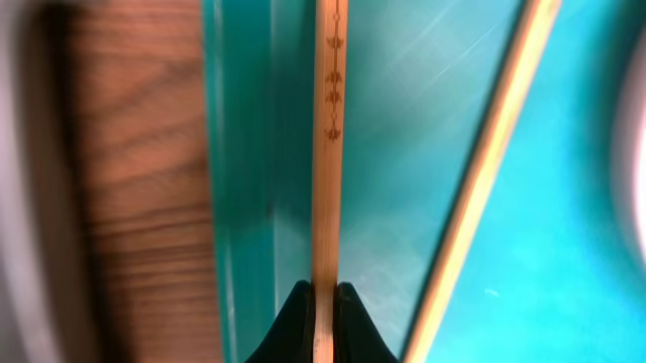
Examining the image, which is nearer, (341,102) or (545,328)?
(341,102)

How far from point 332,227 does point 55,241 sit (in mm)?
97

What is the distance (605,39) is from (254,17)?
10.3cm

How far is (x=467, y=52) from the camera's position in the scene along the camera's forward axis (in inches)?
3.83

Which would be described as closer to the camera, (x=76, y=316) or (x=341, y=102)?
(x=341, y=102)

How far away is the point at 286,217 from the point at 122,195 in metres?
0.060

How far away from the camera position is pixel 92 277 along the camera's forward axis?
12.8 centimetres

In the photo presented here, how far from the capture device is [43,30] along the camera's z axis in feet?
0.334

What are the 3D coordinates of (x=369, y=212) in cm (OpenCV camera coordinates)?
(1.6, 1.0, 11.2)

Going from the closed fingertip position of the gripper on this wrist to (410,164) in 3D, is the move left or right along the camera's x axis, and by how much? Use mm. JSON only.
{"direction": "right", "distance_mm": 29}

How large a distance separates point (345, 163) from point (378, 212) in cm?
2.0

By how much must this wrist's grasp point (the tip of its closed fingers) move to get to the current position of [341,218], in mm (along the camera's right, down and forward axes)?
(7, -21, 18)

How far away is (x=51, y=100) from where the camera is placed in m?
0.107

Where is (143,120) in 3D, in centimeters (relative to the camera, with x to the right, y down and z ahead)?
(-6.1, -2.1, 11.0)

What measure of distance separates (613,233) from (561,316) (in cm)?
3.5

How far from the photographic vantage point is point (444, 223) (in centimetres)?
11.2

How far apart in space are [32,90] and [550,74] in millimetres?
160

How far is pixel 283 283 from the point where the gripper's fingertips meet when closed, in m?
0.029

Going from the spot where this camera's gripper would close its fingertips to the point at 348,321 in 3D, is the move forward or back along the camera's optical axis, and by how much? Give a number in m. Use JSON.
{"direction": "back", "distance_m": 0.026}

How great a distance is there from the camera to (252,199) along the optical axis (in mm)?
112

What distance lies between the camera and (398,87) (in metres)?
0.101

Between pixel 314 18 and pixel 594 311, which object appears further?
pixel 594 311

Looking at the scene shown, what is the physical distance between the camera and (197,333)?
0.134 meters

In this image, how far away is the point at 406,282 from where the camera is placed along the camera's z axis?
119mm

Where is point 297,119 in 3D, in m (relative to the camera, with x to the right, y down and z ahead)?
(-0.009, -0.020, 0.104)
